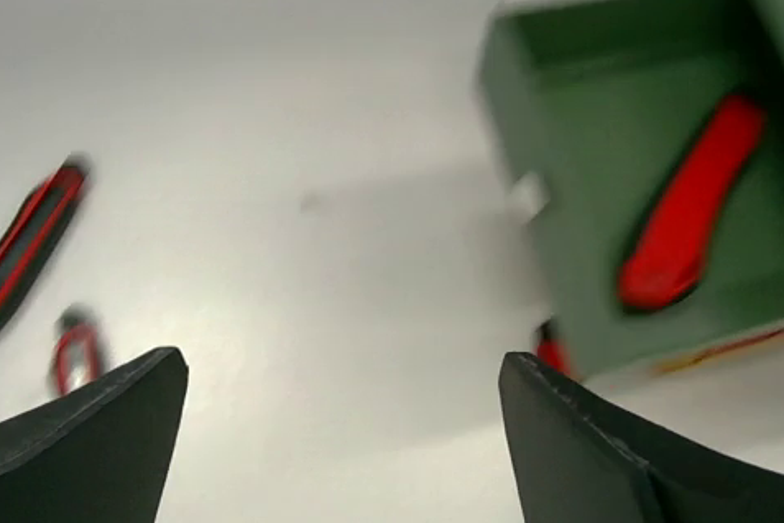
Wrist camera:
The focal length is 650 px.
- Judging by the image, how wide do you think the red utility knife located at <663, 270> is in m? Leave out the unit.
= 0.030
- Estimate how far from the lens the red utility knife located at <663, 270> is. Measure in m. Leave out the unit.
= 0.314
